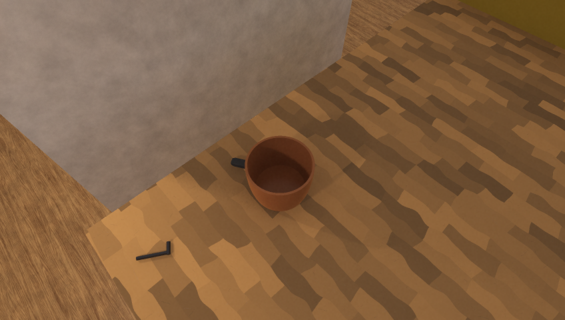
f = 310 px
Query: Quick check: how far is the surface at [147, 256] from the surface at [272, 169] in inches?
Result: approximately 10.9 inches
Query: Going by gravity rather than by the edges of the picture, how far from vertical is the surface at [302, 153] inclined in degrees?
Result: approximately 2 degrees
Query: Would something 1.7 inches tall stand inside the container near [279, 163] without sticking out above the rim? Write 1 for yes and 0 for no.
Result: 1
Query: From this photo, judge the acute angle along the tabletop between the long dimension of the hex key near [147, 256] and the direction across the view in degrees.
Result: approximately 12 degrees
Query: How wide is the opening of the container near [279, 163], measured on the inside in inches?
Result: approximately 4.5 inches
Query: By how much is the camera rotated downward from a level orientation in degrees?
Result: approximately 57 degrees
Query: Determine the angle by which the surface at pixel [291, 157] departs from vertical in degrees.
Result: approximately 8 degrees
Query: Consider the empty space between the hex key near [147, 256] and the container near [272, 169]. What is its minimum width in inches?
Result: approximately 6.6 inches
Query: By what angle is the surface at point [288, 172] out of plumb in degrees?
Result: approximately 90 degrees
